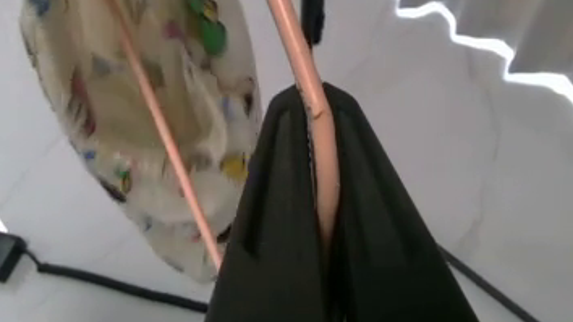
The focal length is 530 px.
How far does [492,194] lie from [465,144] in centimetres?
14.7

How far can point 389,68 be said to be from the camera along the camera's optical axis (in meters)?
1.475

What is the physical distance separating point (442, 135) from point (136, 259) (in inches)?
31.97

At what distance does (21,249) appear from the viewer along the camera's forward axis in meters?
1.157

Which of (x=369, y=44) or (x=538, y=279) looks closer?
(x=538, y=279)

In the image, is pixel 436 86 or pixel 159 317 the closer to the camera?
pixel 159 317

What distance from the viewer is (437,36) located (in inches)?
59.98

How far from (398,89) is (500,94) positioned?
0.271 m

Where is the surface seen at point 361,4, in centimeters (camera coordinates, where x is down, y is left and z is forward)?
(-49.1, -23.4, 159.9)

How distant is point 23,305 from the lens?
3.624 feet

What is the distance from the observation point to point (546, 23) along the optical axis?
126.6 centimetres

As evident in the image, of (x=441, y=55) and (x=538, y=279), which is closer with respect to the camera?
(x=538, y=279)

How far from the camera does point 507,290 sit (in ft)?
3.801

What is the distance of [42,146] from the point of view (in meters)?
1.314

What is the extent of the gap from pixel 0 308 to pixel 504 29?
139.4cm

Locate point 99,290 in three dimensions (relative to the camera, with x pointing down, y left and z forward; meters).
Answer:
(0.275, 0.400, 1.127)

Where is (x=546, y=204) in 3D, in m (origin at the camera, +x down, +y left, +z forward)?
(0.100, -0.611, 1.261)

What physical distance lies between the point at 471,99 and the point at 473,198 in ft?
0.971

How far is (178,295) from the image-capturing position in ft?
3.686

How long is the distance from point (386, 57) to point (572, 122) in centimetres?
50.9

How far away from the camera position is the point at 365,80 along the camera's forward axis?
145.8 centimetres
